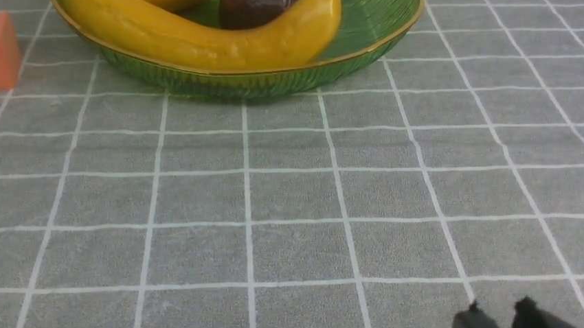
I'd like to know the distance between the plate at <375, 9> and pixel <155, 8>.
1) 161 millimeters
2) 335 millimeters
1
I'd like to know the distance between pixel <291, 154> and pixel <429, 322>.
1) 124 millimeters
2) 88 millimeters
1
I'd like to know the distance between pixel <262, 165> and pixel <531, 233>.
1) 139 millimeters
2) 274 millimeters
1
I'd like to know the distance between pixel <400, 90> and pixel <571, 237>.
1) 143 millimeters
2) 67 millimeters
1
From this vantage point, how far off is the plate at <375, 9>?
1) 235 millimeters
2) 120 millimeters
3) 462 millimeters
3
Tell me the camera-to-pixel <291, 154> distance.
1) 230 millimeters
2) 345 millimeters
2
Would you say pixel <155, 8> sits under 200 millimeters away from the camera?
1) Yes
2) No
2
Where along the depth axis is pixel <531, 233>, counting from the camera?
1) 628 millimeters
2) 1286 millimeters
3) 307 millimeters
3
